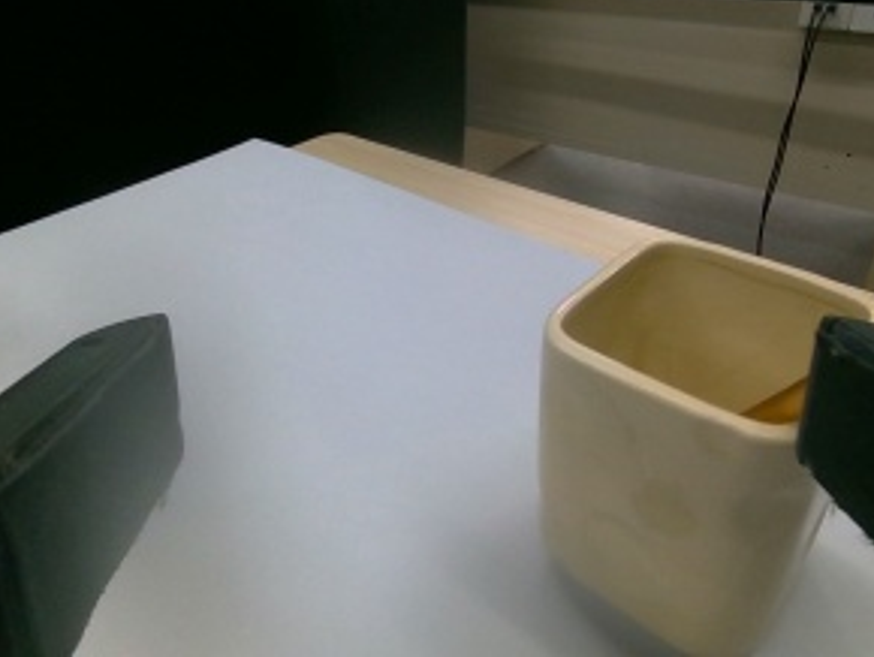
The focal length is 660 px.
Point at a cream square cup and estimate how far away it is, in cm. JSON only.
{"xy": [682, 495], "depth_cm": 17.7}
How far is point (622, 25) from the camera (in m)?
1.459
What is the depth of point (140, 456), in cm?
7.7
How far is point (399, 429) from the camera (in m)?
0.320
